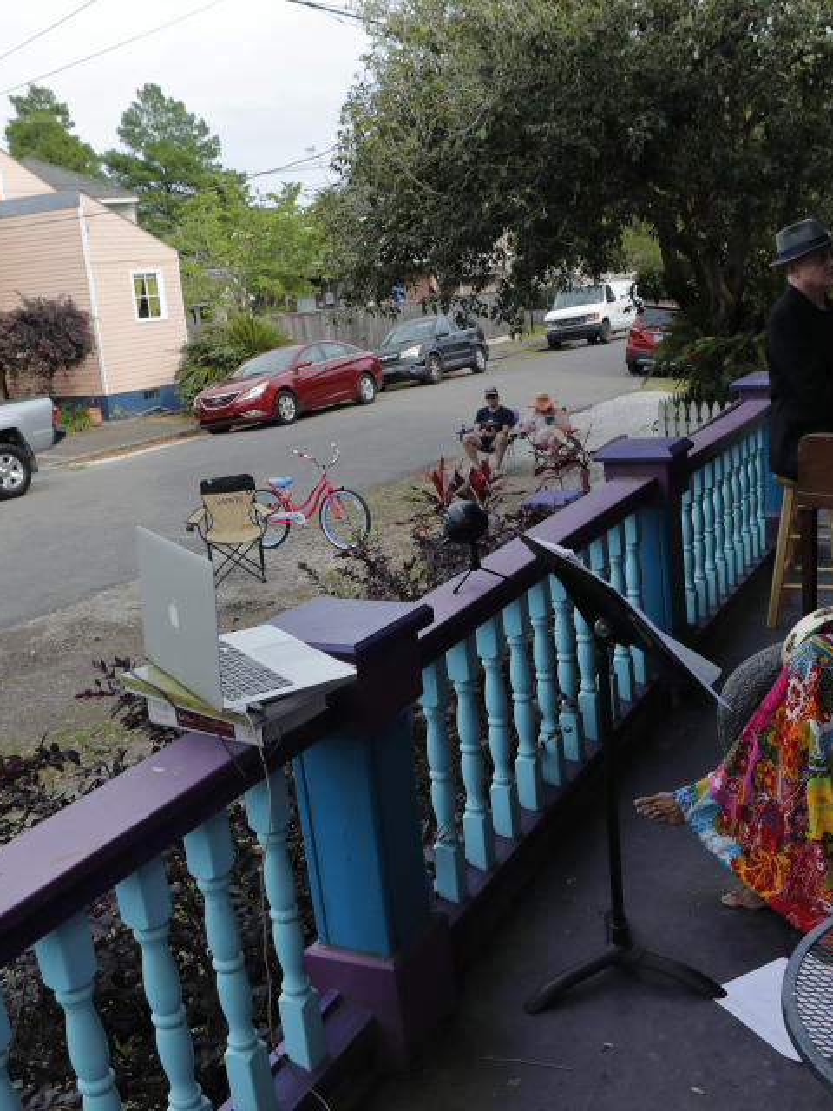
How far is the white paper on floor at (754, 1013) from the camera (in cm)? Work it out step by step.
Opposite edges: (782, 957), (796, 1062)
Real span ≈ 25.3 cm
Span in the image = √((796 − 782)² + (1062 − 957)²) = 106 px
Focal length ≈ 1130 px
Depth = focal length × real span / span in the image = 1130 × 25.3 / 106 = 269.7 cm
